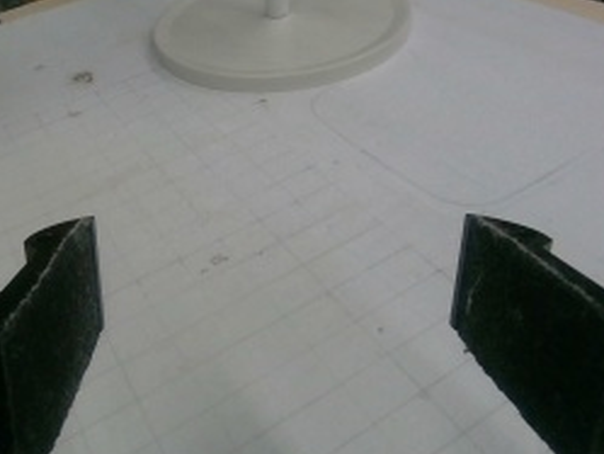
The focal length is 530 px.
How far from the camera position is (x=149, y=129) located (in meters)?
0.341

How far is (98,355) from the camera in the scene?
21.8 cm

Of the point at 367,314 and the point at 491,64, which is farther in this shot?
the point at 491,64

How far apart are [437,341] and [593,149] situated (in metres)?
0.159

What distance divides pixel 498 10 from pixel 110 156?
322mm

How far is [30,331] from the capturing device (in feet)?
0.226

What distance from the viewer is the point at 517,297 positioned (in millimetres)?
89

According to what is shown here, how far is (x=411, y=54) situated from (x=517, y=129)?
0.359 ft

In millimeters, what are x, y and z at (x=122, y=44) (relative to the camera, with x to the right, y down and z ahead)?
(-155, -158, 440)

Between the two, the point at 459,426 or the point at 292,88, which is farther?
the point at 292,88

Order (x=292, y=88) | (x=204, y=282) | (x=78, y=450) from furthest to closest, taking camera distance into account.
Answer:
1. (x=292, y=88)
2. (x=204, y=282)
3. (x=78, y=450)

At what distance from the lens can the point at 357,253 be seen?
25.7 cm

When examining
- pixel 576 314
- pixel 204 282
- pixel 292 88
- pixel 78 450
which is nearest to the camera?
pixel 576 314

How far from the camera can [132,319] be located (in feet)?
0.759

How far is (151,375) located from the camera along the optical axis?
21.1cm

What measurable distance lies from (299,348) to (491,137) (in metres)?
0.179

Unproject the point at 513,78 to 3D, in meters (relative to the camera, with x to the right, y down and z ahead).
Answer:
(0.135, -0.096, 0.365)

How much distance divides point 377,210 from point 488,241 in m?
0.183

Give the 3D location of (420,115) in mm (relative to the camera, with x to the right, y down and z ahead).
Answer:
(72, -69, 339)

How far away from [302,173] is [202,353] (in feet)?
0.411

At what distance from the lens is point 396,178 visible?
0.296 meters

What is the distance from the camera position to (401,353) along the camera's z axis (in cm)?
21.8
